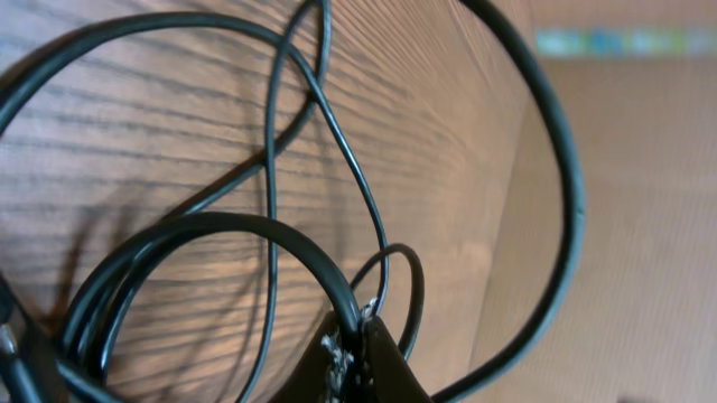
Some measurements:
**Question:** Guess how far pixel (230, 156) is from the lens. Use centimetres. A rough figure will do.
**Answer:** 15 cm.

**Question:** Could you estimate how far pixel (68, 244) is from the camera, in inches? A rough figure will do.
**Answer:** 4 in.

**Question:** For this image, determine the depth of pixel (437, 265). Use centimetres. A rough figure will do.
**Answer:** 40 cm.

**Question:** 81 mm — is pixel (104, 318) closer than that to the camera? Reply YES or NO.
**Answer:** NO.

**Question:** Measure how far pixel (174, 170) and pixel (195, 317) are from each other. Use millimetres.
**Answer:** 61 mm.

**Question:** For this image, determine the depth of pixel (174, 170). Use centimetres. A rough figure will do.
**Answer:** 13 cm.

